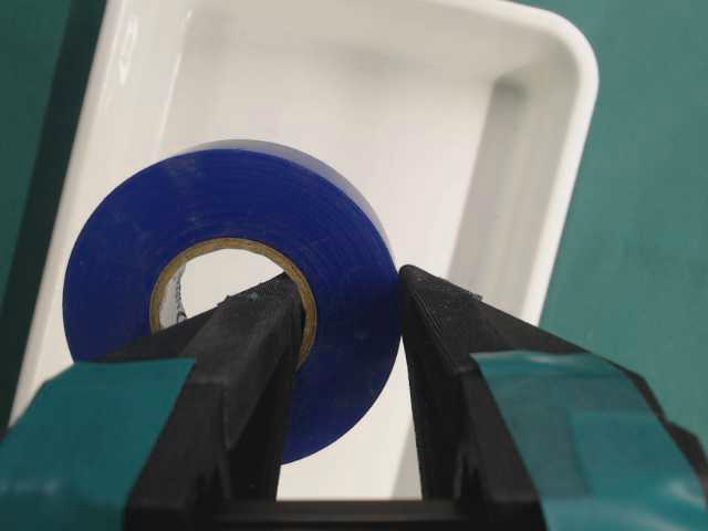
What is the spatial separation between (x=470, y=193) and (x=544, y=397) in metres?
0.27

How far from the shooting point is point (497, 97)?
13.88 inches

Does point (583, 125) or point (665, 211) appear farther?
point (665, 211)

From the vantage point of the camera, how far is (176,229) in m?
0.14

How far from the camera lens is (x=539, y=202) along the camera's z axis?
32.2cm

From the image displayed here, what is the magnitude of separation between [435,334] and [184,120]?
0.27 meters

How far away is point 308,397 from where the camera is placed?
156 millimetres

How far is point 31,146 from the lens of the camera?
362 mm

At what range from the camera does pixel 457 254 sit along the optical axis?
0.36 meters

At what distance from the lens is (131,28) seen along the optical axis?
1.051ft

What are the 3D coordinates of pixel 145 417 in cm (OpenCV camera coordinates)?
(-2.4, 1.9, 8.6)

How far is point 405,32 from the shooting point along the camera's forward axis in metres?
0.33

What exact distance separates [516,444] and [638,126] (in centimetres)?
31.4

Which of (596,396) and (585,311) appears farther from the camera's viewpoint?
(585,311)

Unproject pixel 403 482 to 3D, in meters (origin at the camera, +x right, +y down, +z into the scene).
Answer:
(0.031, 0.114, 0.359)

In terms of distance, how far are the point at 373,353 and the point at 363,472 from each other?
22.4 cm

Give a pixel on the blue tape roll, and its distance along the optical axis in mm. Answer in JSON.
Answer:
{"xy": [343, 291], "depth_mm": 150}

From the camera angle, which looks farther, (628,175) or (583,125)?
(628,175)
